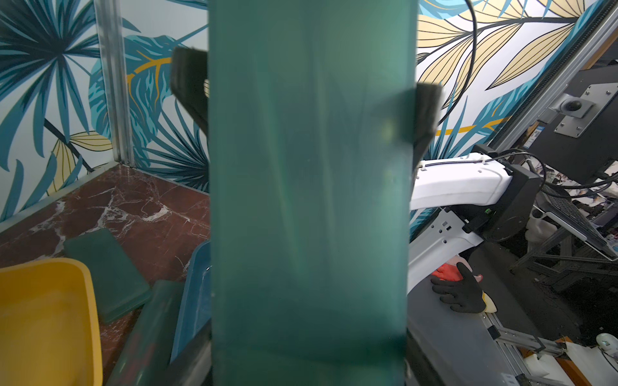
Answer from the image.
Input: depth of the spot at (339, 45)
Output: 6.2cm from the camera.
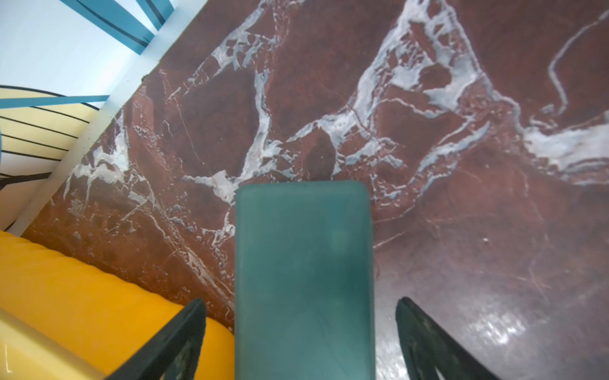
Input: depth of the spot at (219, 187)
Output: 14.7cm from the camera.
